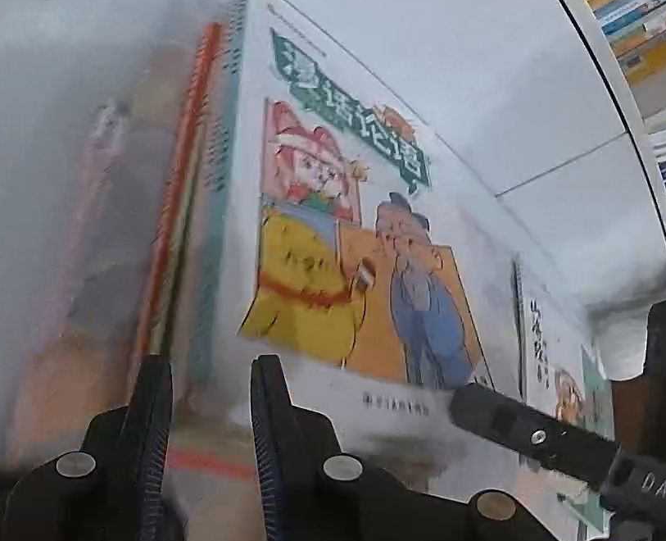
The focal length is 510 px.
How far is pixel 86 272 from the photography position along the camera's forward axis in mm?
149

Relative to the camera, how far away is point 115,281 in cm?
15.4

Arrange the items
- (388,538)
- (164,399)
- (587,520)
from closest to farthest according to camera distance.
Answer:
(388,538) → (164,399) → (587,520)

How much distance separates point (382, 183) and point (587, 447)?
156 millimetres

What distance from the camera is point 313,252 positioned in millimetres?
180

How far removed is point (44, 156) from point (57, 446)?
10.0 centimetres

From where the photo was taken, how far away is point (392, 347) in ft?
0.658

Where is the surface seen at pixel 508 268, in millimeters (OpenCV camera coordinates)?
(174, 0, 477)

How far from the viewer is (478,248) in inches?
16.75

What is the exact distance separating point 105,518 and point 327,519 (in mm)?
36

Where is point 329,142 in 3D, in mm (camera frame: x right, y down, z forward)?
(0, -57, 223)

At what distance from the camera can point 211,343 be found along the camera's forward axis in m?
0.131

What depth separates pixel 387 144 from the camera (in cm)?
27.5

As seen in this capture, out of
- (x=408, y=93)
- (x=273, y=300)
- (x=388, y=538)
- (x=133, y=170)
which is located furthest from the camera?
(x=408, y=93)

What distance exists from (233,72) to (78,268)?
10.1cm

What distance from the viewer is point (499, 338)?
0.398 metres

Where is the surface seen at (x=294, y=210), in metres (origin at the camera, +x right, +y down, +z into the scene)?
(-0.014, -0.022, 0.181)

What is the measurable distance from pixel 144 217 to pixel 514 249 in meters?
0.435

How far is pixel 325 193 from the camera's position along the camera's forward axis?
0.663 feet

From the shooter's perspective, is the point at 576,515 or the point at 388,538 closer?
the point at 388,538

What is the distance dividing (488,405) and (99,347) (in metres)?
0.143

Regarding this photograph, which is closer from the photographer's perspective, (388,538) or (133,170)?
(388,538)

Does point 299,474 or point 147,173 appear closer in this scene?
point 299,474
